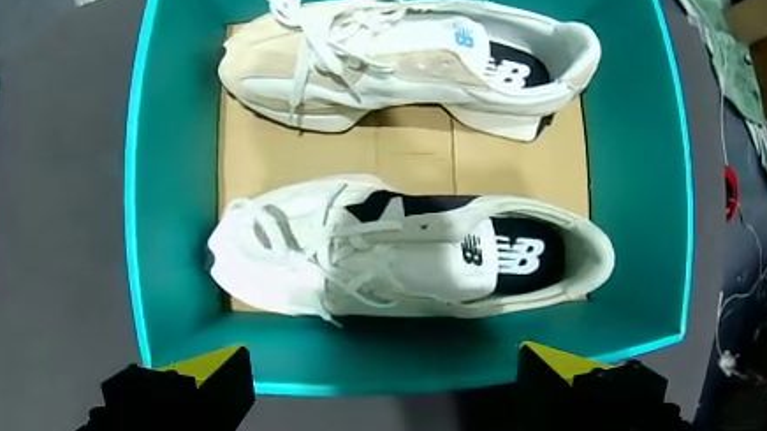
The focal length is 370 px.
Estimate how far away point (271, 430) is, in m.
0.319
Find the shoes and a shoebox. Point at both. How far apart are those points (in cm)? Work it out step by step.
Shoes: pixel (412, 254), depth ≈ 22.8 cm
Shoebox: pixel (175, 164), depth ≈ 22.6 cm
Offset across the image ≈ 17.1 cm
Depth offset = 22.8 − 22.6 = 0.2 cm
Straight-line distance = √(offset across the image² + depth offset²) = √(17.1² + 0.2²) = 17.1 cm
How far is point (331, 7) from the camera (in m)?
0.220
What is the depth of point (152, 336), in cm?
18.1
